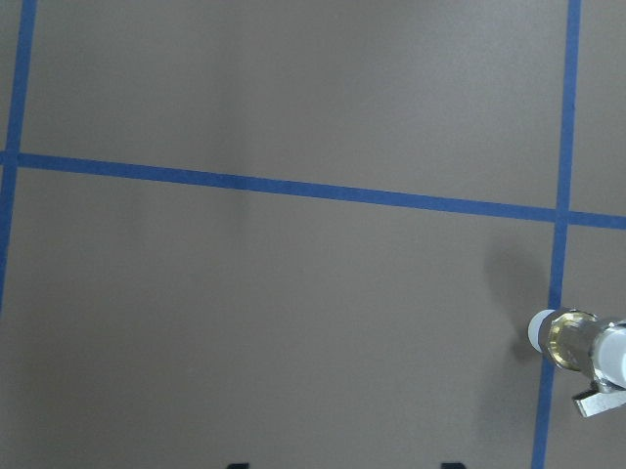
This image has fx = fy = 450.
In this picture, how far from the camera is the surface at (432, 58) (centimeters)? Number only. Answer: 33.6
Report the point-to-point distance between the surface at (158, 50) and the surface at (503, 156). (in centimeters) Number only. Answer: 26.4
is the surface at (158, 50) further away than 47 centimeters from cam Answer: Nope
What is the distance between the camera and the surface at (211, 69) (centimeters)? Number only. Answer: 32.9
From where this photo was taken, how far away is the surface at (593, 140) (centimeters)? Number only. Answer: 34.1
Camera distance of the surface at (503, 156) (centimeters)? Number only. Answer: 33.8
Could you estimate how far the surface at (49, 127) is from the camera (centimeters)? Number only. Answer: 32.3
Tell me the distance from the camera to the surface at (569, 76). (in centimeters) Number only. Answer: 34.1
